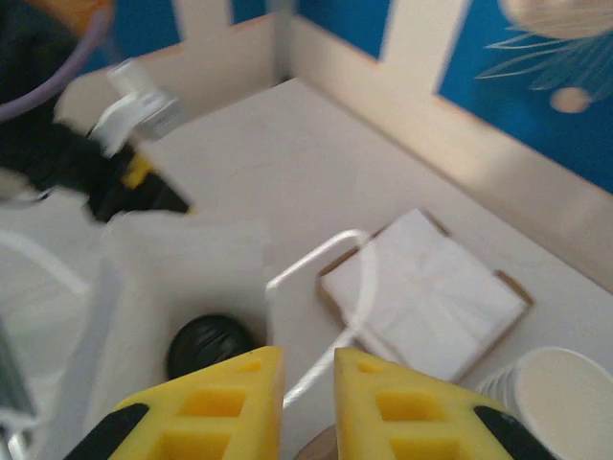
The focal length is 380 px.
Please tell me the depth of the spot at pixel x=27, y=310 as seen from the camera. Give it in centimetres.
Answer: 50.9 centimetres
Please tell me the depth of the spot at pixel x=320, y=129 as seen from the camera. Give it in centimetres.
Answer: 77.8 centimetres
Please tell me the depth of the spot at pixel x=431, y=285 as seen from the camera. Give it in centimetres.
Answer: 51.4 centimetres
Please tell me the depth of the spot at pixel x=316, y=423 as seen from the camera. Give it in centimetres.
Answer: 44.2 centimetres
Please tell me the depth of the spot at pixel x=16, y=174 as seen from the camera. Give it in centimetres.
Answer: 29.4 centimetres
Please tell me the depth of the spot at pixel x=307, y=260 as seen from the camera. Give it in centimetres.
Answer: 58.1 centimetres
